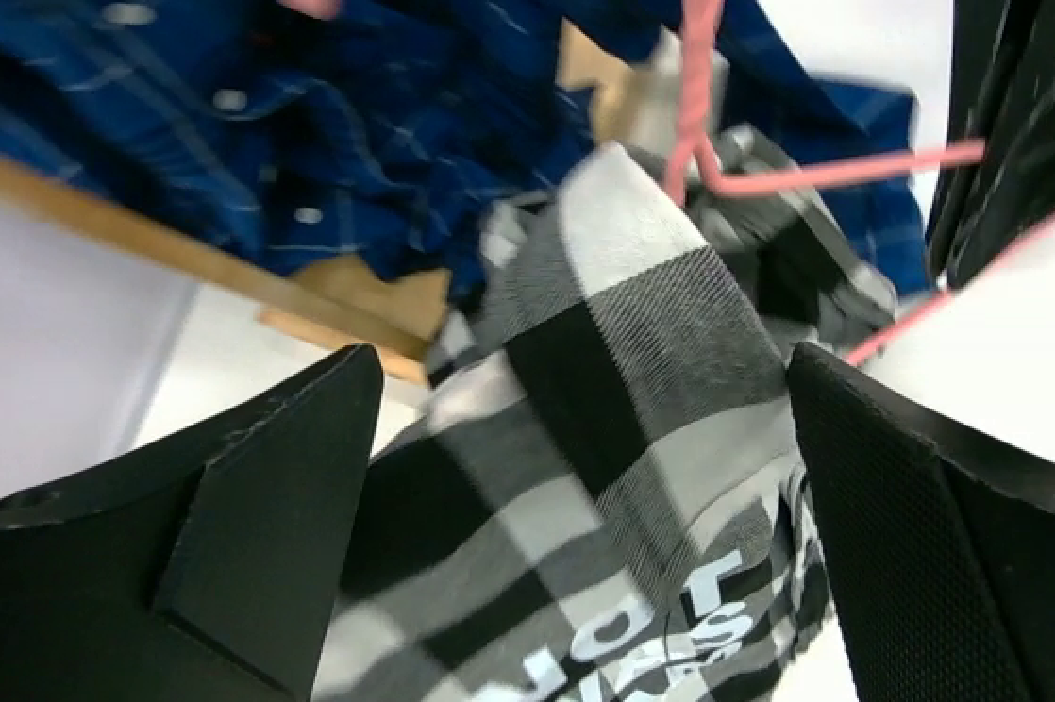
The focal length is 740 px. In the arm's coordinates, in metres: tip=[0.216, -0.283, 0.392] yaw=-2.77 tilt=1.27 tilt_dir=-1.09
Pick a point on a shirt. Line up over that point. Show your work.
Shirt: at (572, 527)
Spot straight below the gripper: (576, 363)
Error right in the image ≈ -0.011 m
Error up in the image ≈ -0.030 m
Image right, in the arm's axes = (cos(yaw), sin(yaw)) = (cos(-2.77), sin(-2.77)) = (-0.932, -0.363)
Image up, in the arm's axes = (-sin(yaw), cos(yaw)) = (0.363, -0.932)
Move = error right × image right + error up × image up = -0.011 × (-0.932, -0.363) + (-0.030) × (0.363, -0.932) = (-0.001, 0.032) m
New position = tip + move = (0.216, -0.283) + (-0.001, 0.032) = (0.215, -0.251) m
Length of the move = √((-0.001)² + 0.032²) = 0.032 m
Already lined up (within 0.02 m)? 0.032 ≥ 0.02, so no
